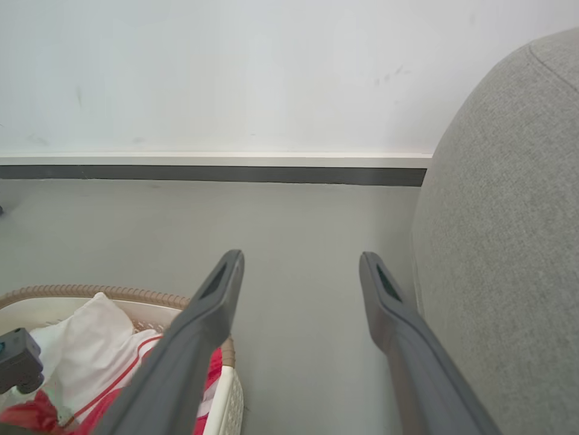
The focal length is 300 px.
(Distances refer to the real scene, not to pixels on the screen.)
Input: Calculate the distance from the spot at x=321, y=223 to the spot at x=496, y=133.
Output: ~379 millimetres
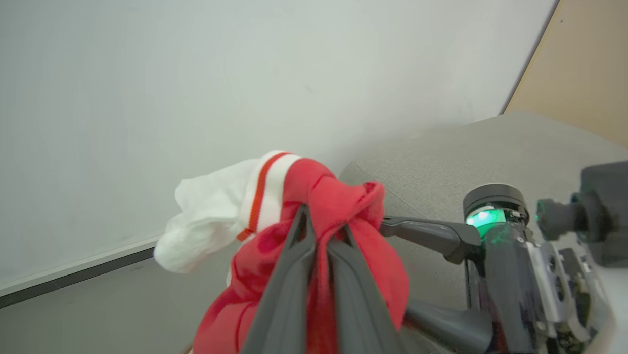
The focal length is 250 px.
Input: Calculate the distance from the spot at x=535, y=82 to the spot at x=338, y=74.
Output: ~1355 millimetres
